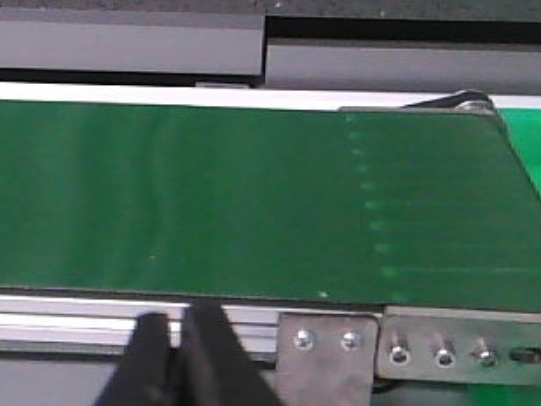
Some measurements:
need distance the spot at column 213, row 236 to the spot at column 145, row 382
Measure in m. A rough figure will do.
0.23 m
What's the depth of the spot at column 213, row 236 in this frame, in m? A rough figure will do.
0.32 m
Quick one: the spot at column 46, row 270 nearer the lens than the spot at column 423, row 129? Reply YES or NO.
YES
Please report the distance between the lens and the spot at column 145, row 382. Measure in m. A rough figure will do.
0.09 m
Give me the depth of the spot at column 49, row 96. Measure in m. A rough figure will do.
0.58 m
